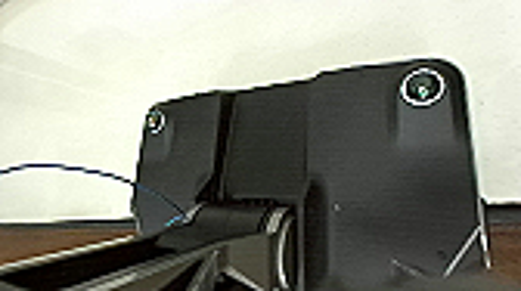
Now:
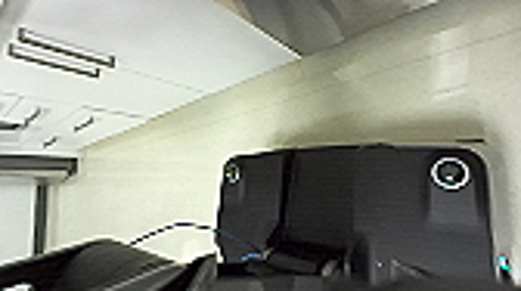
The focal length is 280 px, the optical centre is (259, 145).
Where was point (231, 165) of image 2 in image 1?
[154, 113]
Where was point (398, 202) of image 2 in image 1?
[361, 129]
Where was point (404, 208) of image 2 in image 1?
[369, 135]
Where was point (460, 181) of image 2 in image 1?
[434, 94]
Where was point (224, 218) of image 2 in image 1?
[145, 174]
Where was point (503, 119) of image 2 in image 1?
[456, 60]
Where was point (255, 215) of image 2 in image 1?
[183, 168]
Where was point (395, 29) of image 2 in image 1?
out of view
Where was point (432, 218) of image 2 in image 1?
[402, 142]
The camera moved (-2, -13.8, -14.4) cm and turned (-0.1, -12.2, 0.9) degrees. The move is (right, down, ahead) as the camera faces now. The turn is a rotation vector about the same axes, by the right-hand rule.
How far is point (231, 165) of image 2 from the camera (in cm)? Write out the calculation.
Same point in image 1: (154, 113)
Lens distortion: small
Without the rotation = (154, 113) rotated by (0.1, 12.2, -0.9) degrees = (217, 115)
Shift in y = 115 − 165 = -50 px
Pixels from centre = 115 − 145 = -30 px
Depth = (focal length × move down − pixels from centre × move ahead) ÷ shift = (280 × (-13.8) − (-30) × (-14.4)) ÷ (-50) = (-3864 − 432) ÷ (-50) = -4296 ÷ (-50) = 85.9 cm
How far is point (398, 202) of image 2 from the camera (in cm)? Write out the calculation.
Same point in image 1: (361, 129)
Lens distortion: small
Without the rotation = (361, 129) rotated by (0.1, 12.2, -0.9) degrees = (435, 124)
Shift in y = 124 − 202 = -78 px
Pixels from centre = 124 − 145 = -21 px
Depth = (focal length × move down − pixels from centre × move ahead) ÷ shift = (280 × (-13.8) − (-21) × (-14.4)) ÷ (-78) = (-3864 − 302.4) ÷ (-78) = -4166.4 ÷ (-78) = 53.4 cm
